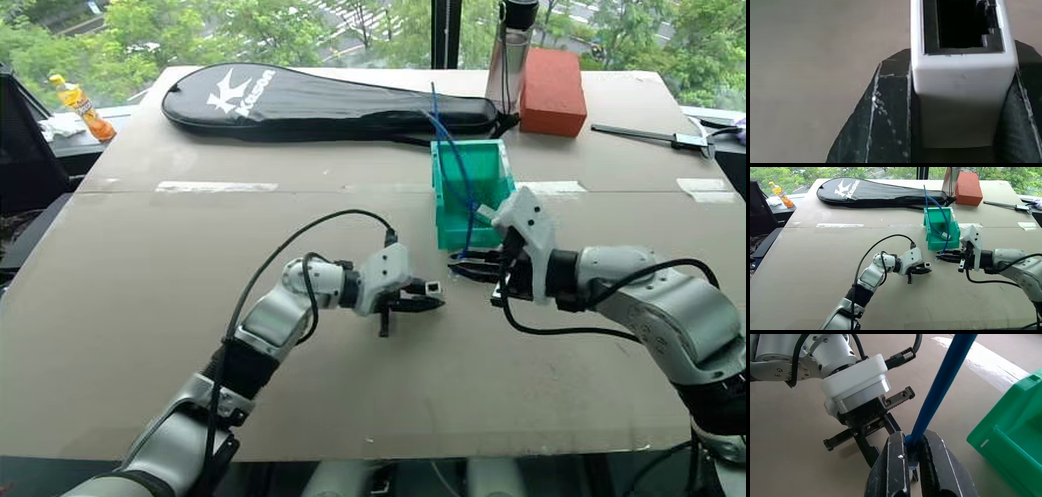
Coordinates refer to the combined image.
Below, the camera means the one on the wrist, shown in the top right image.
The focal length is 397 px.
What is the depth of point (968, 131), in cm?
8.2
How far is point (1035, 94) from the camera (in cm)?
6.8
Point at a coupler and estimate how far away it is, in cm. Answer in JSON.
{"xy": [958, 57], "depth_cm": 7.0}
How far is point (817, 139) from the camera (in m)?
0.09
